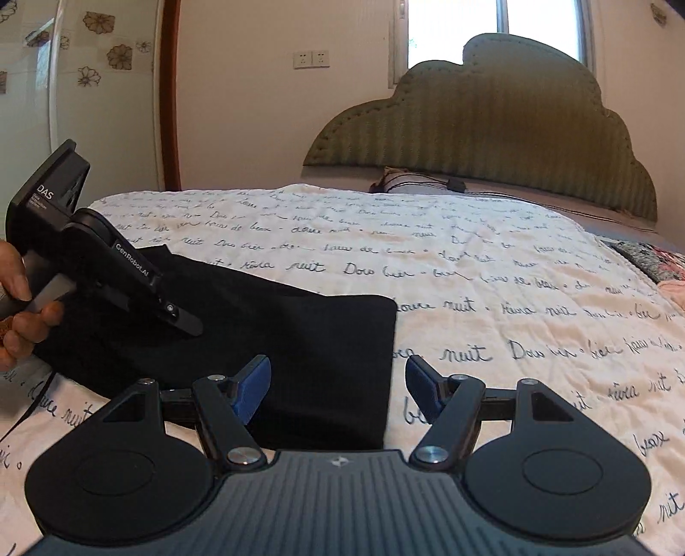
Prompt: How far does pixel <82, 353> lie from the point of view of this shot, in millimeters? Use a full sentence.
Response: The range from the camera to pixel <82, 353> is 216 millimeters.

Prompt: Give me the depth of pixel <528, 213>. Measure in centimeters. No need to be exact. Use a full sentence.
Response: From the lens, pixel <528, 213> is about 69 centimeters away.

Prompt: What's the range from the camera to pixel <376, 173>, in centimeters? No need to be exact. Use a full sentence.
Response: In this image, the depth of pixel <376, 173> is roughly 149 centimeters.

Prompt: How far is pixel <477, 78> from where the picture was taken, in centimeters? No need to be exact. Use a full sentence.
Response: Looking through the camera, pixel <477, 78> is about 119 centimeters away.

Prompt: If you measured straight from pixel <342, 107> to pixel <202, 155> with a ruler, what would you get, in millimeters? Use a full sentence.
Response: The real-world distance between pixel <342, 107> and pixel <202, 155> is approximately 810 millimeters.

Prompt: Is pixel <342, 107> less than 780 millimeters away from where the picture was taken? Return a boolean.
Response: false

